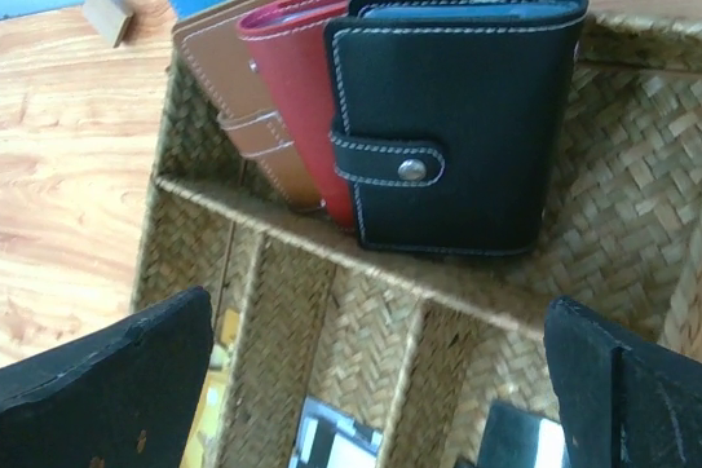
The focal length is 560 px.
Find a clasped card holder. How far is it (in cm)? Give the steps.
Position in the image: (458, 122)
Edge pixels: (332, 122), (560, 122)
Apparent span = 560 - 332 = 228 px
True span ≈ 7.5 cm
Distance = focal length × true span / apparent span = 560 × 7.5 / 228 = 18.4 cm
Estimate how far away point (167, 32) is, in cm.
37.3
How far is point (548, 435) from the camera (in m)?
0.232
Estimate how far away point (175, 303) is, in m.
0.129
